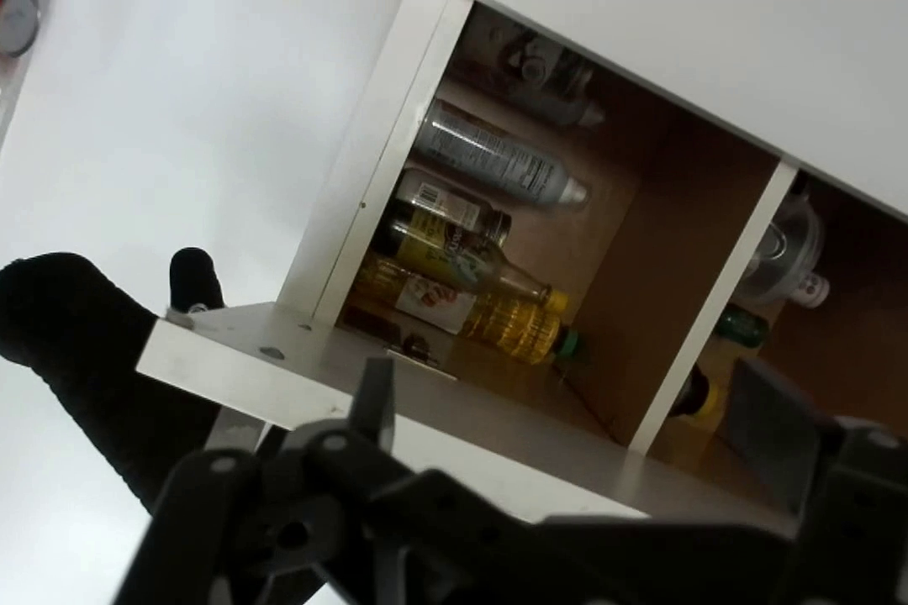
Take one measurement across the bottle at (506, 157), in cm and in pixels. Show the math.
Actual size ≈ 5.1 cm
Endpoints: (493, 185), (515, 139)
Apparent size = √((515 - 493)² + (185 - 139)²) = 51 px
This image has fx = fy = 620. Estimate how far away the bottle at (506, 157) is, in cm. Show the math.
Distance from the camera = focal length × actual size / apparent size = 620 × 5.1 / 51 = 62.0 cm
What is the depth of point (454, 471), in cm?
21.3
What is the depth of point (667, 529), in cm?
9.5
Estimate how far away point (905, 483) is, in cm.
10.3
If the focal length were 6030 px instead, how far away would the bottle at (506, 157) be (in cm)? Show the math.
Distance from the camera = focal length × actual size / apparent size = 6030 × 5.1 / 51 = 603.0 cm
